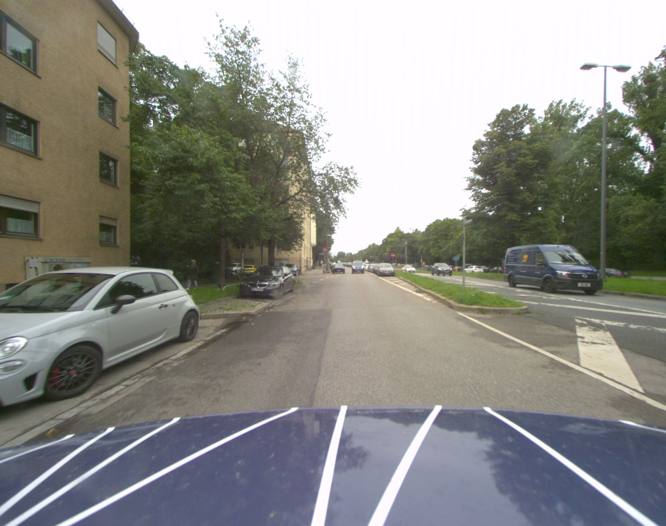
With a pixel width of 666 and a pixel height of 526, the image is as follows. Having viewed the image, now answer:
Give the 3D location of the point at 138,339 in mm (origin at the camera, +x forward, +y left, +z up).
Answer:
(4350, 2919, -1155)

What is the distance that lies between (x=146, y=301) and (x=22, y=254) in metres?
8.28

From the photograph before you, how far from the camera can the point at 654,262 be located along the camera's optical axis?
1442 inches

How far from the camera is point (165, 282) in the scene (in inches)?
210

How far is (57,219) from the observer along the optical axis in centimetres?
1065

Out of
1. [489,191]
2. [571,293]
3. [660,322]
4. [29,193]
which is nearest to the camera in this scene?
[660,322]

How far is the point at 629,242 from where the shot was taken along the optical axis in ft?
126

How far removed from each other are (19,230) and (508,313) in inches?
598

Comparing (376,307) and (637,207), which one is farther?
(637,207)

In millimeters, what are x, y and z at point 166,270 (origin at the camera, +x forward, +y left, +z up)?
(24727, 14232, -643)

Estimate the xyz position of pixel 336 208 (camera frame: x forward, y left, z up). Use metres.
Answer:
(22.38, -0.38, 4.35)

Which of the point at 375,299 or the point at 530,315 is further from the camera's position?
the point at 375,299

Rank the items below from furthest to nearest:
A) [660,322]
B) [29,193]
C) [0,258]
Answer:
1. [29,193]
2. [0,258]
3. [660,322]

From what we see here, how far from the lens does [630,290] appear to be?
41.5ft

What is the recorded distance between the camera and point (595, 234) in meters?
42.7

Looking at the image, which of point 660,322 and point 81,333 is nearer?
point 81,333

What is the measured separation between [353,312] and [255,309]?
343 cm

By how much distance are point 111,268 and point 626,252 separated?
58.9 metres

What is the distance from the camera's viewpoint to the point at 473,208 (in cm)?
2977

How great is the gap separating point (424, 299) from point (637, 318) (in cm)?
606

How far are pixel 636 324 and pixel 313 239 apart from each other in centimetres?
6652

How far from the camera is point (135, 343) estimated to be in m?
4.26

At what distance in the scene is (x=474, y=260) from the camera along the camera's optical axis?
255ft
